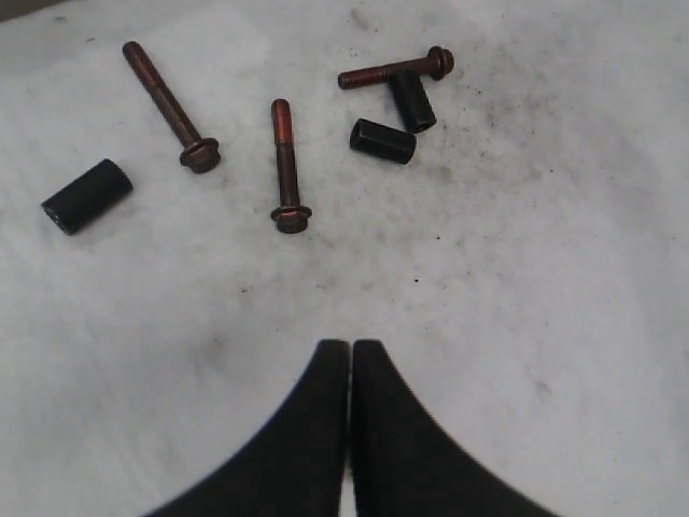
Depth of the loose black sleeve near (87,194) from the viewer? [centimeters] 22.9 cm
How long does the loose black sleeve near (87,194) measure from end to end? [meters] 0.035 m
